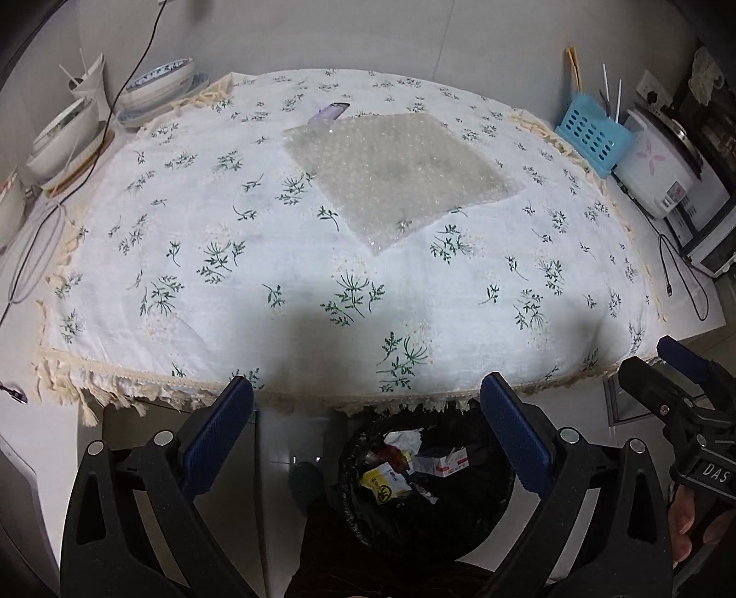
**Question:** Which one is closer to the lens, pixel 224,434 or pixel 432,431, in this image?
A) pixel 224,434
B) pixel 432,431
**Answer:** A)

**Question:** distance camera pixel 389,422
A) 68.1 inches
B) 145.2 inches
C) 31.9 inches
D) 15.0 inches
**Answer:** D)

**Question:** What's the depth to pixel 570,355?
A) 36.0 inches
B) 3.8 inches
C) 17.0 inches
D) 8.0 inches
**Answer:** D)

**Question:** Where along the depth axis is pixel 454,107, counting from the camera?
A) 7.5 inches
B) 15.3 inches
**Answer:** B)

